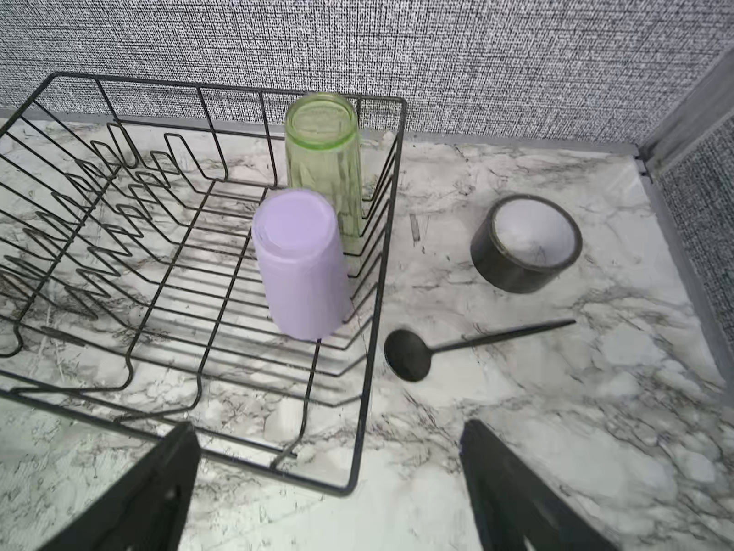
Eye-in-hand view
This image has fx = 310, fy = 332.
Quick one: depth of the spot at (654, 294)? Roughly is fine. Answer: Depth: 375 mm.
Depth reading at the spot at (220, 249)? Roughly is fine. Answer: 373 mm or so.
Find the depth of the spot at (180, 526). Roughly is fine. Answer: 81 mm, roughly.
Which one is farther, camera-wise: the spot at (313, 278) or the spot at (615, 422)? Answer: The spot at (615, 422), by depth.
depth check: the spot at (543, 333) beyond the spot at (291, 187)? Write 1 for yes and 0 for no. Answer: 1
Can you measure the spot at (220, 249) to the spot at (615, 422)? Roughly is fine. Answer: I get 444 mm.
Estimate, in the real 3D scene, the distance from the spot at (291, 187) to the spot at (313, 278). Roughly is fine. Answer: About 102 mm apart.
